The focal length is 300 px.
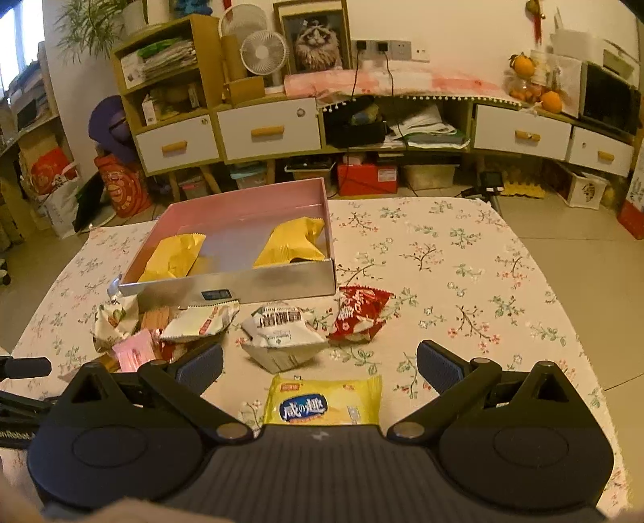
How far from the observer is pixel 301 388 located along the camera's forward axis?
0.691 ft

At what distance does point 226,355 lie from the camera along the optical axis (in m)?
0.264

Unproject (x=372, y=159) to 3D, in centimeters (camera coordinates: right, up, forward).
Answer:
(20.0, 43.3, 106.1)

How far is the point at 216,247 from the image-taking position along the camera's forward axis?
1.316 ft

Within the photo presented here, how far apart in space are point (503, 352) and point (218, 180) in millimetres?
1228

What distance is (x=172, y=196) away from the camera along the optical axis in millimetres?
1227

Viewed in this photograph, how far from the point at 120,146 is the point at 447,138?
1.352 meters

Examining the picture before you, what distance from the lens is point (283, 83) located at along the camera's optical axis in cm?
101.0

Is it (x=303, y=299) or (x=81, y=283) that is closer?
(x=303, y=299)

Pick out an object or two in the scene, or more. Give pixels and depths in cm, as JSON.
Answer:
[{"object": "blue label", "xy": [302, 408], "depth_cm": 19.5}, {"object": "fan", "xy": [263, 52], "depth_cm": 86.7}, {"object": "white packet", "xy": [282, 331], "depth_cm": 23.0}, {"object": "pink-lined box", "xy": [282, 286], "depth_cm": 29.7}]

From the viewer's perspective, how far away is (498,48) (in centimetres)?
83.8

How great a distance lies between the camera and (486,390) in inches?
2.75

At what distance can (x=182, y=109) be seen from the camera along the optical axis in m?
1.013

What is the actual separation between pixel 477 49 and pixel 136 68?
4.604 ft

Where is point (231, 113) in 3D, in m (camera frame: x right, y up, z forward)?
(-0.315, 0.573, 0.929)

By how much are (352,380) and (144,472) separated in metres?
0.197

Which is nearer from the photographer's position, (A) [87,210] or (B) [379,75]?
(B) [379,75]

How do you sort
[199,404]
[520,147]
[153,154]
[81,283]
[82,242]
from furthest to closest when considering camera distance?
[82,242] > [153,154] > [520,147] > [81,283] > [199,404]
